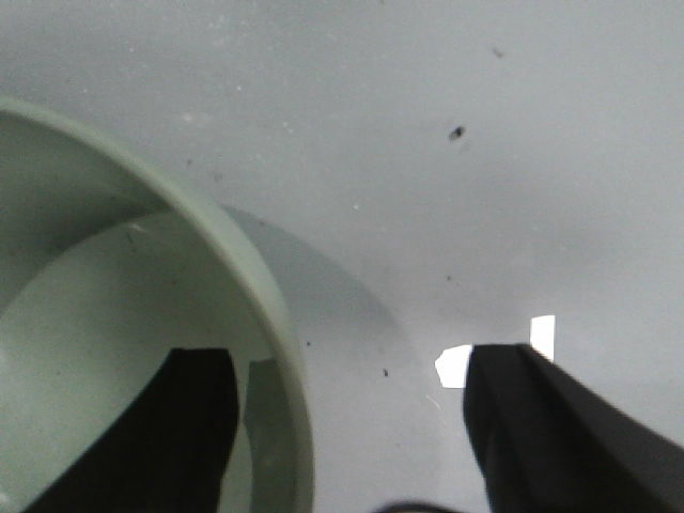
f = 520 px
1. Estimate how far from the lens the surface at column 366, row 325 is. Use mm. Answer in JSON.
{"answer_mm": 154}
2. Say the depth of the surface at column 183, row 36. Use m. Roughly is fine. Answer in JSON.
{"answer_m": 0.14}
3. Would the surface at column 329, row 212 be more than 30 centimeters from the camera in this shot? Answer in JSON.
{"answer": false}
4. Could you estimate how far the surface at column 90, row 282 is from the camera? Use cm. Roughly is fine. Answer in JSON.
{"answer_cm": 16}
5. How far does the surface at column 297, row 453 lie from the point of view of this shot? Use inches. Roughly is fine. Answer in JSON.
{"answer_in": 6}
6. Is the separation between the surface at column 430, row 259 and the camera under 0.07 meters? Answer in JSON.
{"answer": false}
